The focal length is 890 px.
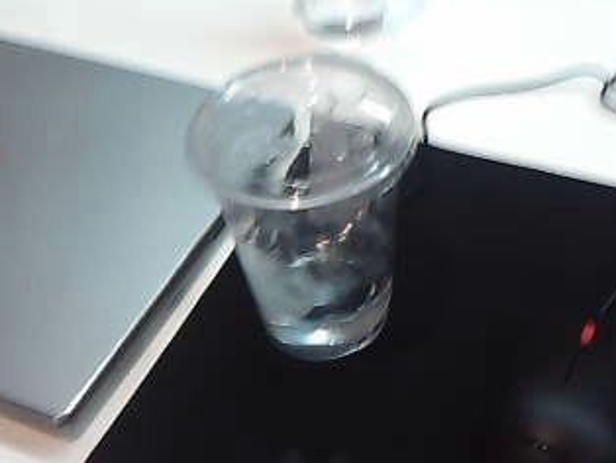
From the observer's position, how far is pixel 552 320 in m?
0.424

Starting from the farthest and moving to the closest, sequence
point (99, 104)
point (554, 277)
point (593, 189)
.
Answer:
1. point (99, 104)
2. point (593, 189)
3. point (554, 277)

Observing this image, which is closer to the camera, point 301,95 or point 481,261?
point 301,95

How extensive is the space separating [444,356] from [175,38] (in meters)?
0.337

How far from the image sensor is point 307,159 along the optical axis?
0.375 meters

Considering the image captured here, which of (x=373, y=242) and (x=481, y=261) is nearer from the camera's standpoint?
(x=373, y=242)

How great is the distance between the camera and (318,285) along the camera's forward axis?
1.308ft

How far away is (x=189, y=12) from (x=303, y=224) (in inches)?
14.10

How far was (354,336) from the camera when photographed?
43.3 cm

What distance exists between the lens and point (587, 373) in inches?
15.23

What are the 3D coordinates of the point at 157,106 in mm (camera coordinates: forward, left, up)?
(568, 94, 79)

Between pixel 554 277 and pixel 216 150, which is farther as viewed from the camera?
pixel 554 277

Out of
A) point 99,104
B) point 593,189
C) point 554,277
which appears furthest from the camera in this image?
point 99,104

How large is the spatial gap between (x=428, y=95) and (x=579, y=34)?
0.412ft

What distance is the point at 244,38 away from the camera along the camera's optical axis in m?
0.642

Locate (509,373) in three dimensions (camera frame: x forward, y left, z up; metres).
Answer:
(0.394, -0.089, -0.063)

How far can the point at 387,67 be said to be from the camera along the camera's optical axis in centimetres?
60.1

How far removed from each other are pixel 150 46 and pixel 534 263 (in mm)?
331

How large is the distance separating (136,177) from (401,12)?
24.1cm

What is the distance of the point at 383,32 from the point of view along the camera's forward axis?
2.068 ft

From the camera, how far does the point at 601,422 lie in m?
0.371

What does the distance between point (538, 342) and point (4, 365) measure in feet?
0.819

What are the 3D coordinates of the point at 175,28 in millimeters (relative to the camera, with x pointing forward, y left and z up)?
(659, 97, 149)
